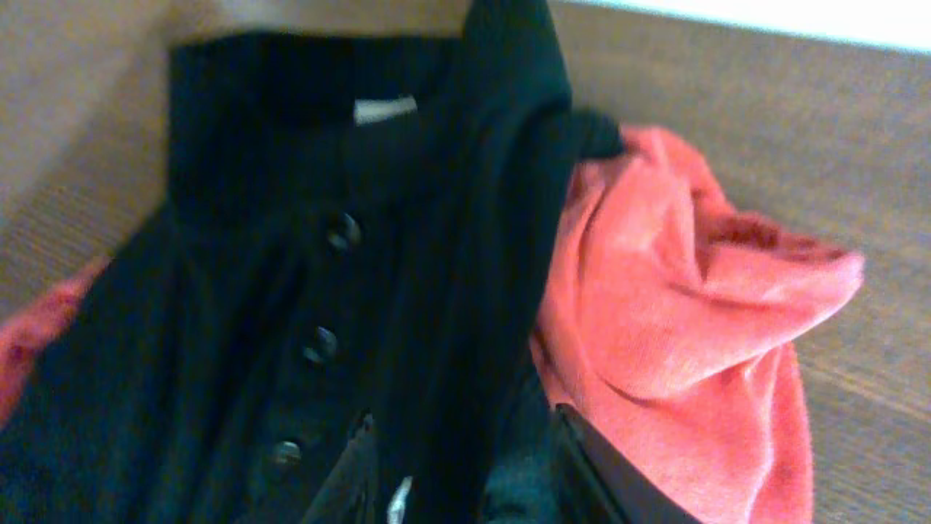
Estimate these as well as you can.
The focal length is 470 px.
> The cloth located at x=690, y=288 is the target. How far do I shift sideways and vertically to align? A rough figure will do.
7 centimetres right; 0 centimetres up.
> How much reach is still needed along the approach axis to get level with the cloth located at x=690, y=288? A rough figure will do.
5 centimetres.
